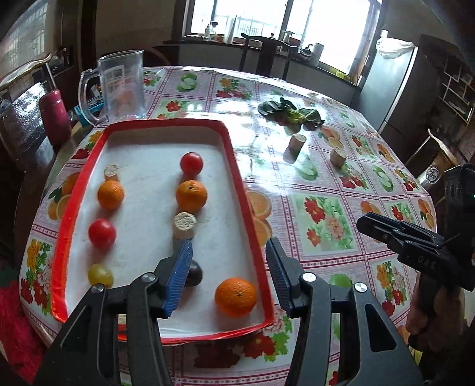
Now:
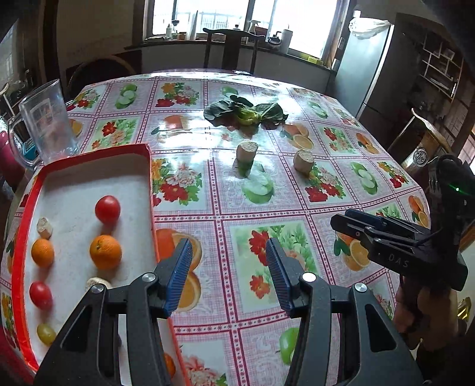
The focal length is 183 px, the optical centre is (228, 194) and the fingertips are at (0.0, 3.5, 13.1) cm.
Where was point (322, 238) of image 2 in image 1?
[353, 213]
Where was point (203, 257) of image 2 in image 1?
[272, 210]
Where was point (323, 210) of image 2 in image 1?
[352, 194]
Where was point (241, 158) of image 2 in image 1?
[292, 146]
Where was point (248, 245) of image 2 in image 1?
[304, 206]
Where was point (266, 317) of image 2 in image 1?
[319, 261]
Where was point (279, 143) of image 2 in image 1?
[318, 141]
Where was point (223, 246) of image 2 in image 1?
[286, 204]
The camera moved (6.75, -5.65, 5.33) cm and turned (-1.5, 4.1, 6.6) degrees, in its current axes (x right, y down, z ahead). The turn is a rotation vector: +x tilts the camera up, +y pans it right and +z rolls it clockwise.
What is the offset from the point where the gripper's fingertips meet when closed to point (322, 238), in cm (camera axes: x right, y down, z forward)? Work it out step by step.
In image 1: (353, 213)
Lens distortion: too large to triangulate
Estimated depth: about 21.4 cm
Right of the camera: about 12.5 cm
Down from the camera: about 5.8 cm
From the fingertips = (right, down, depth) - fingertips = (12.5, 5.8, 21.4) - (0.0, 3.5, 13.1) = (12.5, 2.3, 8.3) cm
Is that point where the fingertips would close? no
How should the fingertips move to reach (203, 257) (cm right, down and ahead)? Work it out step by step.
In image 1: (272, 210)
Lens distortion: small
Without the rotation = (272, 210) rotated by (1.5, -4.1, -6.6) degrees = (260, 201)
Parallax in x = 260 - 203 = 57 px
Pixels from centre = 260 - 228 = 32 px
Depth = (focal length * move right - pixels from centre * move ahead) / parallax = (183 * 6.75 - 32 * 5.33) / 57 = (1235.25 - 170.56) / 57 = 1064.69 / 57 = 18.7 cm
Right of the camera: about -2.6 cm
Down from the camera: about 6.8 cm
From the fingertips = (right, down, depth) - fingertips = (-2.6, 6.8, 18.7) - (0.0, 3.5, 13.1) = (-2.6, 3.3, 5.6) cm
Is that point where the fingertips would close? no
